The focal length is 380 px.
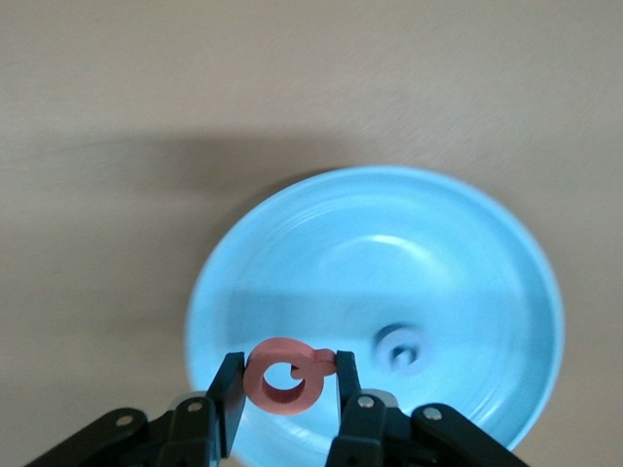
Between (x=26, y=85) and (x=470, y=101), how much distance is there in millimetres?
234

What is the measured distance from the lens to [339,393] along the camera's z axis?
0.420 ft

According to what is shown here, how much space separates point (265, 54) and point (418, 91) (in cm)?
8.1

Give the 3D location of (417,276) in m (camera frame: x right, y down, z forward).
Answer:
(0.057, 0.023, 0.209)

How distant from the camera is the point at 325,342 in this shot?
0.218 meters

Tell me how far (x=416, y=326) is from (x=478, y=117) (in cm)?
11.9

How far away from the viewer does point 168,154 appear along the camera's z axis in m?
0.203

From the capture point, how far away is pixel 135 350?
0.744 ft

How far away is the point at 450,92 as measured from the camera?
194 millimetres

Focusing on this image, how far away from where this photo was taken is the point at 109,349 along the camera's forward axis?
0.227 metres

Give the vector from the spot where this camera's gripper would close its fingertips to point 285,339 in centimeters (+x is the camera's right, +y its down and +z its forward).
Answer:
(0.0, -1.9, -1.6)

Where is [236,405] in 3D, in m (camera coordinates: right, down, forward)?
(-0.029, 0.063, 0.138)

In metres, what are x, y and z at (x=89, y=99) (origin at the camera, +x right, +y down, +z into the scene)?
(-0.120, -0.072, 0.199)

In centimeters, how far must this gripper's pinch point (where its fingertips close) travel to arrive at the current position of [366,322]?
6.6

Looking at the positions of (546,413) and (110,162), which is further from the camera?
(546,413)

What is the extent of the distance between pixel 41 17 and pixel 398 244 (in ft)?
0.719

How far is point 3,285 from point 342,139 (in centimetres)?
21.5

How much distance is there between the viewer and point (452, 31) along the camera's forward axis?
18.8cm

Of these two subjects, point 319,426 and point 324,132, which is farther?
point 319,426

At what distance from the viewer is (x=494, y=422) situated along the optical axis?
0.690 ft

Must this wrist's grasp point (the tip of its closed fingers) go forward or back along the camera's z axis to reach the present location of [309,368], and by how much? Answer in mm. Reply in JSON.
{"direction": "back", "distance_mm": 23}

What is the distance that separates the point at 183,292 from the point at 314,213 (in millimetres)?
91

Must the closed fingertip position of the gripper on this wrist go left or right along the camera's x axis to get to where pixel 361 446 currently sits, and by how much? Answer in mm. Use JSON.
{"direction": "right", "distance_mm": 22}

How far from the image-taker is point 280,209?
7.55 inches

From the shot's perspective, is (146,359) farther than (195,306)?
Yes
